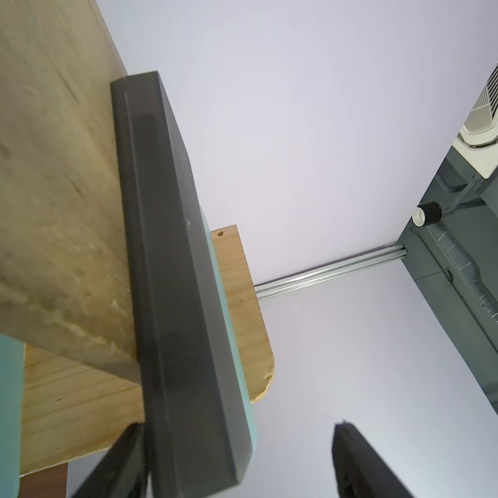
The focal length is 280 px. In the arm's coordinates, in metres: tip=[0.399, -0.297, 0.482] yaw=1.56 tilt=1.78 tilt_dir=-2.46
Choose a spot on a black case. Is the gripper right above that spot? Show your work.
Black case: at (171, 259)
Going straight down, the gripper lands at: (229, 438)
Error right in the image ~ -0.065 m
Error up in the image ~ 0.005 m
Image right, in the arm's axes = (cos(yaw), sin(yaw)) = (cos(1.56), sin(1.56)) = (0.011, 1.000)
Image up, in the arm's axes = (-sin(yaw), cos(yaw)) = (-1.000, 0.011)
Move = error right * image right + error up * image up = -0.065 * (0.011, 1.000) + 0.005 * (-1.000, 0.011) = (-0.006, -0.065) m
New position = tip + move = (0.399, -0.297) + (-0.006, -0.065) = (0.393, -0.362) m
Length of the move = sqrt((-0.006)**2 + (-0.065)**2) = 0.065 m
Lined up (within 0.02 m)? 0.065 >= 0.02, so no
